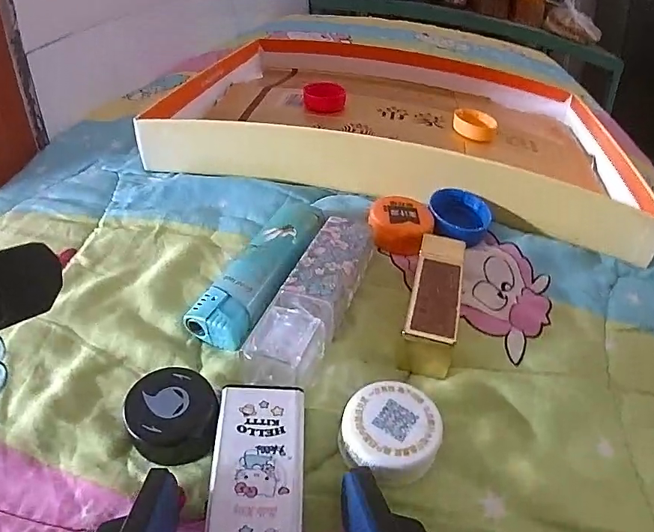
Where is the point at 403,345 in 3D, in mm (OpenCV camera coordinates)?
(25, 25, 149)

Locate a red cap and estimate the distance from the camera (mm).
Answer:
(324, 97), 305 mm

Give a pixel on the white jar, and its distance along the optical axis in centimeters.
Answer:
[392, 433], 12.1 centimeters

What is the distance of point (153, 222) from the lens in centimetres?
21.4

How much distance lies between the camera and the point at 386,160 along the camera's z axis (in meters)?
0.225

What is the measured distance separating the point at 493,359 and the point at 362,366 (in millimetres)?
50

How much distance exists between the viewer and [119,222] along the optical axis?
21.5cm

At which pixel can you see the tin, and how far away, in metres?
(255, 519), 0.100 metres

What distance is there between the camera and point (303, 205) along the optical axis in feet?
0.701

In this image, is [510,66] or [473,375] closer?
[473,375]

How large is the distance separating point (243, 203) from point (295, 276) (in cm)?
8.1

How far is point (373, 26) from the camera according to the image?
691 millimetres

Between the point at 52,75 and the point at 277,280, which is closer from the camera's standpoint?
the point at 277,280

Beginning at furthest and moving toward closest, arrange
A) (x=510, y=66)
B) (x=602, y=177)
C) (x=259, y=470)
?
1. (x=510, y=66)
2. (x=602, y=177)
3. (x=259, y=470)

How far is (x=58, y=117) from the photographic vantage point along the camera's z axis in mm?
308

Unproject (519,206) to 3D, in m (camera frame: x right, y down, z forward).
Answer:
(0.099, -0.034, 0.221)

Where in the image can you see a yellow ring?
(474,124)

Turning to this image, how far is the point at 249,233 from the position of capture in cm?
20.9

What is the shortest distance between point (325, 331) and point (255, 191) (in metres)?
0.111

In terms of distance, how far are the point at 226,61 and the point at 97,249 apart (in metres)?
0.218

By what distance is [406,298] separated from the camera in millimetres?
182

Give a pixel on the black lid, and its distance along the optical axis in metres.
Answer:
(168,414), 0.122 metres
